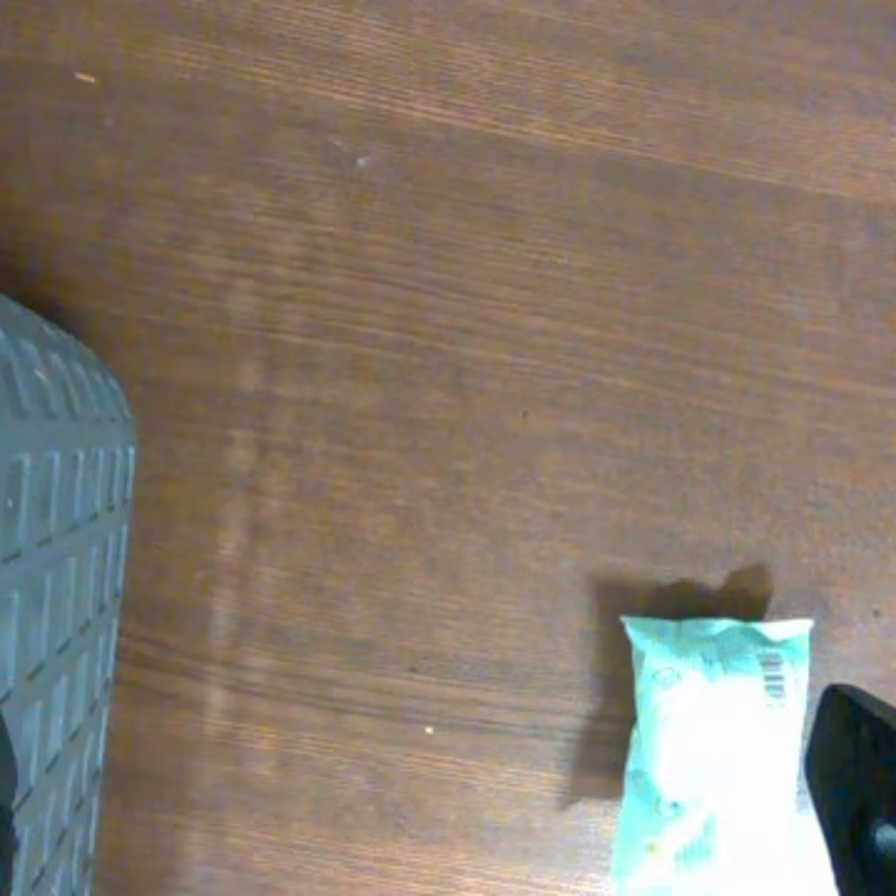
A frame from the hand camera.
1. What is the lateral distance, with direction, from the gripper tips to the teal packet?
Right: 0.126 m.
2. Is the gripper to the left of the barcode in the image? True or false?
True.
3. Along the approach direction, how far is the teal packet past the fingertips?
0.191 m.
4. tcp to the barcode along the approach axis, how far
0.188 m.
